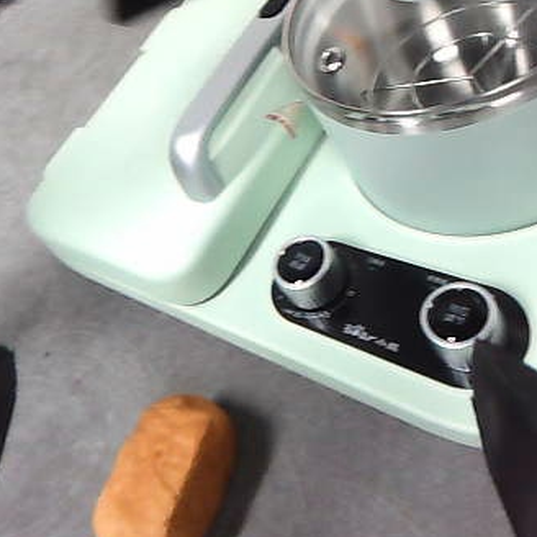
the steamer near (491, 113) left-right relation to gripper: right
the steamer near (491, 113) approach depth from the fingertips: 185 mm
